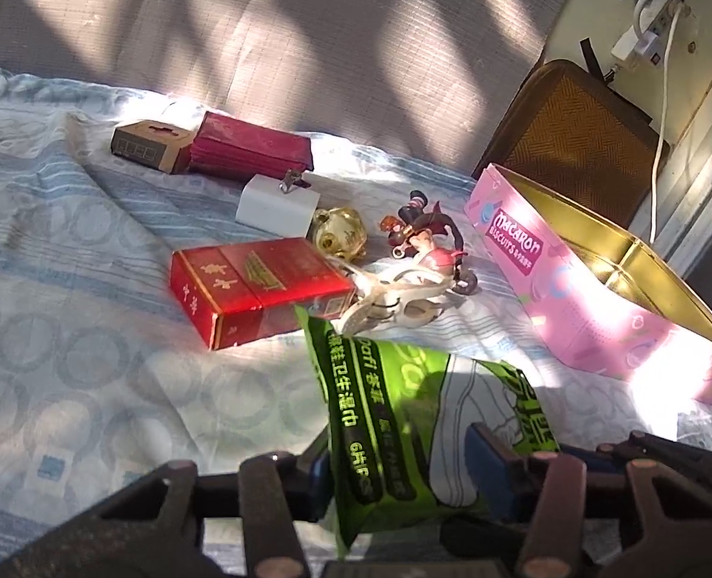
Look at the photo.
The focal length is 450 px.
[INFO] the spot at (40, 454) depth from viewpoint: 0.127 meters
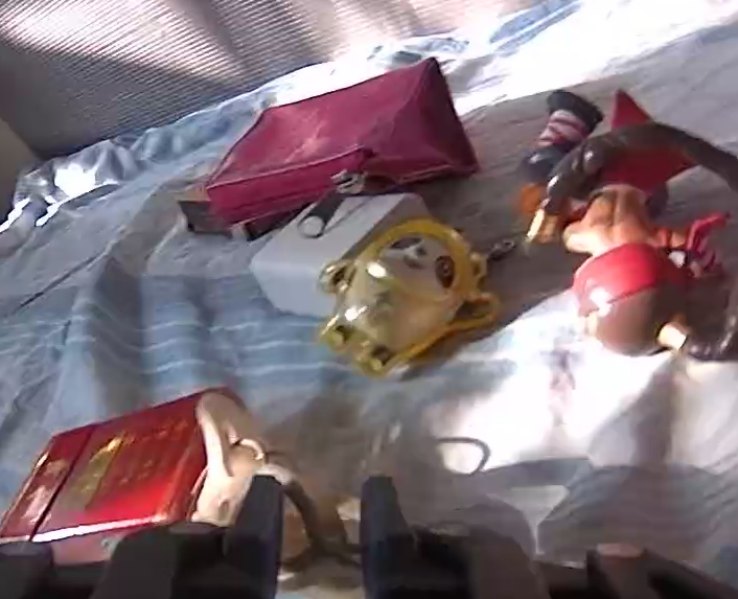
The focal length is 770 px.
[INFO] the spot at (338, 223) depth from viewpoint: 0.284 meters
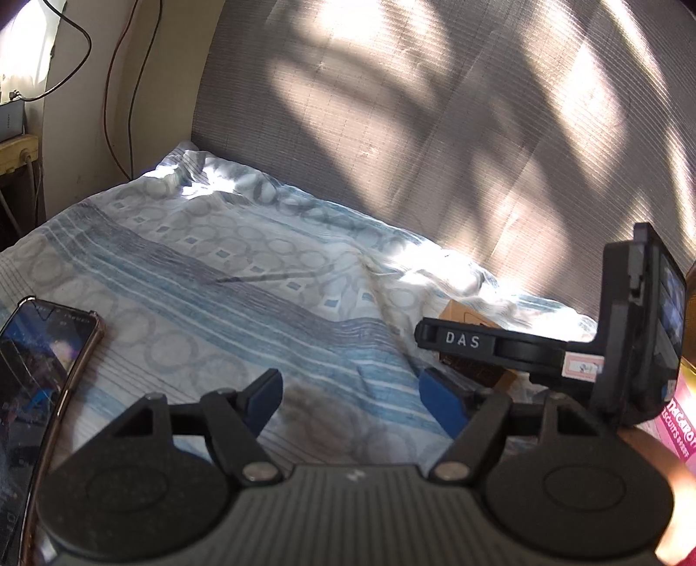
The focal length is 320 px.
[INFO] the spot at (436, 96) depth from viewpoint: 0.297 meters
